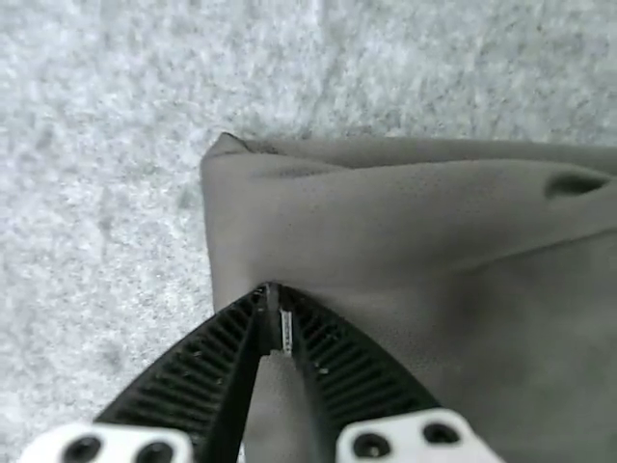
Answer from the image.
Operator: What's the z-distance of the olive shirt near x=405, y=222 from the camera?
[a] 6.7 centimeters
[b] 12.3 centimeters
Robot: b
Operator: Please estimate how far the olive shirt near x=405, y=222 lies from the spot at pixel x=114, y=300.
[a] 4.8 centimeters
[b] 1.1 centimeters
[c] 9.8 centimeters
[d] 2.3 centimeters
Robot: c
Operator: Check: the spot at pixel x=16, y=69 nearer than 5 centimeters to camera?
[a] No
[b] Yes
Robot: a
